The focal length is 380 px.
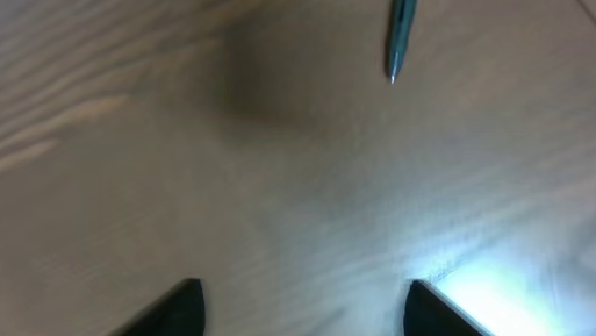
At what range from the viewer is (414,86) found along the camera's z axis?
0.217 m

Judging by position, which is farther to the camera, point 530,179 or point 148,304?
point 148,304

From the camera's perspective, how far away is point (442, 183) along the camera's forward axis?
0.218 m

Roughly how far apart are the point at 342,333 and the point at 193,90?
177mm

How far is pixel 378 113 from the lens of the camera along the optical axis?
0.726 ft

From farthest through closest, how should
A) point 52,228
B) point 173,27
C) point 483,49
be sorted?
point 52,228 → point 173,27 → point 483,49

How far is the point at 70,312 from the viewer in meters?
0.261

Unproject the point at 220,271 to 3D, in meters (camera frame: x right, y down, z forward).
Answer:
(-0.050, 0.066, 0.242)

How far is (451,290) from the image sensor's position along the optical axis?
22.1 cm

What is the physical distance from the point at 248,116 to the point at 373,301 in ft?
0.447

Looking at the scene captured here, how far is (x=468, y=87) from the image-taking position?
8.37 inches

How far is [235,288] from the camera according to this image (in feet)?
0.791

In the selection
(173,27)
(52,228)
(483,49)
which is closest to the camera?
(483,49)

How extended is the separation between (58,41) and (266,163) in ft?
0.534

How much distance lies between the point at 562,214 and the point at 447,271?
7.1 centimetres

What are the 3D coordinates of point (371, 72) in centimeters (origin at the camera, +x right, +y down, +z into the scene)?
(4.3, -5.6, 22.0)

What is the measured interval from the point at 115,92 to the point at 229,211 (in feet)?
0.354

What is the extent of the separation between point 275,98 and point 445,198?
4.59 inches

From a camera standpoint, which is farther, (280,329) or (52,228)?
(52,228)

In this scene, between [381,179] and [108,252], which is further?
[108,252]

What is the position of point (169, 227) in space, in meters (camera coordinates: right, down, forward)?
(-0.084, 0.038, 0.246)

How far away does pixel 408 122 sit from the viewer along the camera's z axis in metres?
0.219

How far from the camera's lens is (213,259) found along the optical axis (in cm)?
24.2
